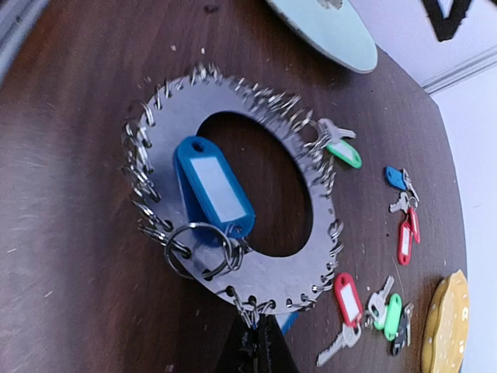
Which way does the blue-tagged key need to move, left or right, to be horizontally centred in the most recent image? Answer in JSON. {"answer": "left"}
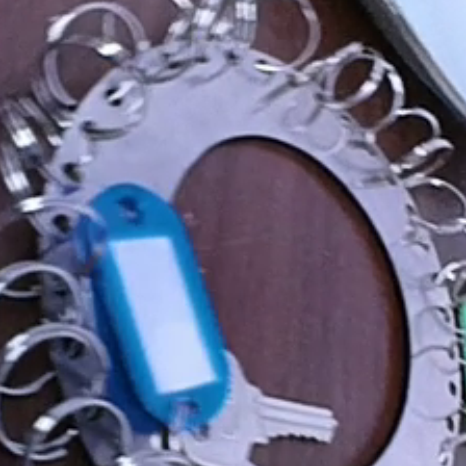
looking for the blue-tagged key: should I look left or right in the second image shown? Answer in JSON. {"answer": "left"}
